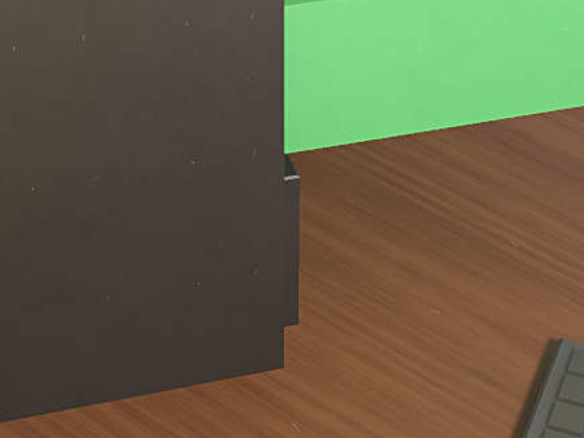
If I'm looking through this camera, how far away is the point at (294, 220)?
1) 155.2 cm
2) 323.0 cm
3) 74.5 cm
3)
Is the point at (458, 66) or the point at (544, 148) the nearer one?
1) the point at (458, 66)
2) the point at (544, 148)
1)
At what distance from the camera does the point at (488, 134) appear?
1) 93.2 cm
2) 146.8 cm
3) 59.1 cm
1)
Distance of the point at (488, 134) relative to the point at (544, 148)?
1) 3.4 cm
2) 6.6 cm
1)
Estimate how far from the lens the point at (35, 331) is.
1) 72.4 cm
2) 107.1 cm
1)
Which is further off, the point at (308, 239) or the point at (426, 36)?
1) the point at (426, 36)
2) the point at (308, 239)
2)
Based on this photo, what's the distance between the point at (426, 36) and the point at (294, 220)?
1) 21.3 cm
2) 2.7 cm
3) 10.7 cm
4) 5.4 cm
3)
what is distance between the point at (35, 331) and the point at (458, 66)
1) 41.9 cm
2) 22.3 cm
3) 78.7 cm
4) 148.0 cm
2)
